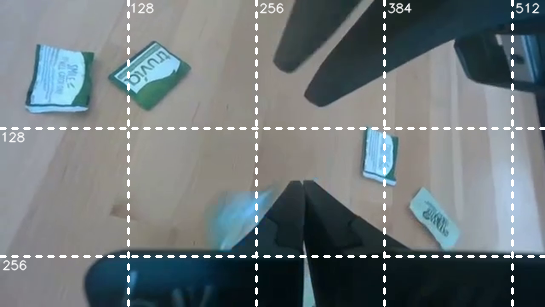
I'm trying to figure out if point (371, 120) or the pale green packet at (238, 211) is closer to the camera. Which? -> pale green packet at (238, 211)
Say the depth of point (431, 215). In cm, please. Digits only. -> 28.1
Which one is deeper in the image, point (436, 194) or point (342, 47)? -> point (436, 194)
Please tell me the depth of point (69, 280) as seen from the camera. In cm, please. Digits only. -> 17.5
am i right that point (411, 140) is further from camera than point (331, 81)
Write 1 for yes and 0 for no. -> 1
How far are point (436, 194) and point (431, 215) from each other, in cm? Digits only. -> 2.5
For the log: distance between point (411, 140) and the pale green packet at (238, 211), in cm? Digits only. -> 20.5
